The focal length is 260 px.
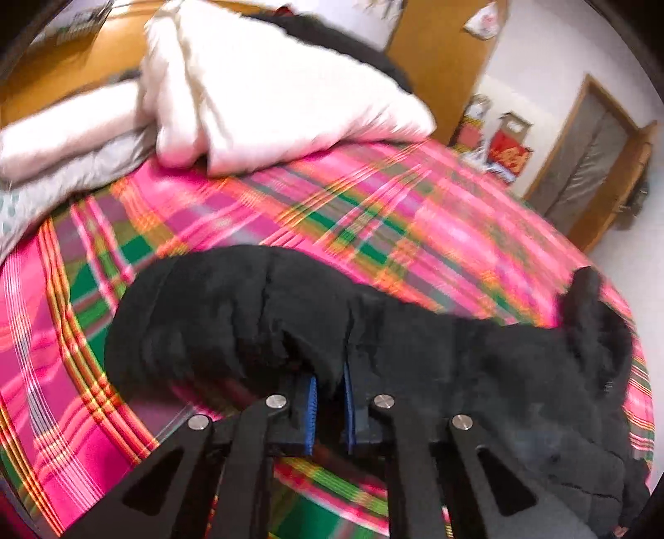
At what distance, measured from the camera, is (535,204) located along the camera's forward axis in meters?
2.06

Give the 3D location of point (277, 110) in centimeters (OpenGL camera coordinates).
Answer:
(-7.6, 26.2, -31.4)

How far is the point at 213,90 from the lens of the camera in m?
0.24

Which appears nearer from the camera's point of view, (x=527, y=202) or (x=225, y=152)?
(x=225, y=152)

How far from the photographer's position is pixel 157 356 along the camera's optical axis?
9.9cm

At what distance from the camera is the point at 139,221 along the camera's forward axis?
0.22 meters

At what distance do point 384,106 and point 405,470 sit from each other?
0.68 m

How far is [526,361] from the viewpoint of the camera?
5.28 inches

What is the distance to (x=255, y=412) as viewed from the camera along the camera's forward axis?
0.230 ft

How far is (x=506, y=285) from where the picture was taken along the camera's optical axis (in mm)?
324

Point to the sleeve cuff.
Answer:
(316, 348)

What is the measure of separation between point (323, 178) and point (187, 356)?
0.34 m

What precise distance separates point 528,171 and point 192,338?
9.441ft

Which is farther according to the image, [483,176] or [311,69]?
[483,176]

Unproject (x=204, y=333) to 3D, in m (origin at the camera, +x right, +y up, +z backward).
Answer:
(-0.056, -0.022, -0.104)

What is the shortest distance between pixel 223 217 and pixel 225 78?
0.22m

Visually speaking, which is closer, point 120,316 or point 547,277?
point 120,316

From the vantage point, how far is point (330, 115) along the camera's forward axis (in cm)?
38.5
